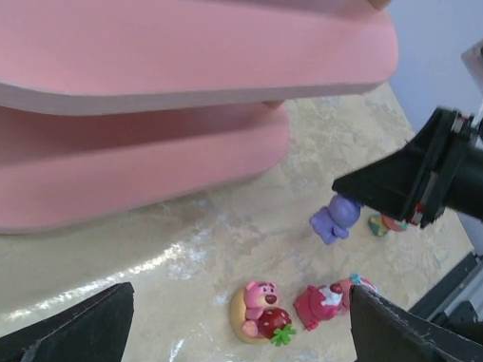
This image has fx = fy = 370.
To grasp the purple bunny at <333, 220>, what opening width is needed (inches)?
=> It measures about 1.3 inches.
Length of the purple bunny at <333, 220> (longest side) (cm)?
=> around 5.3 centimetres
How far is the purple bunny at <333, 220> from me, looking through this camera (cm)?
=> Its depth is about 38.6 centimetres.
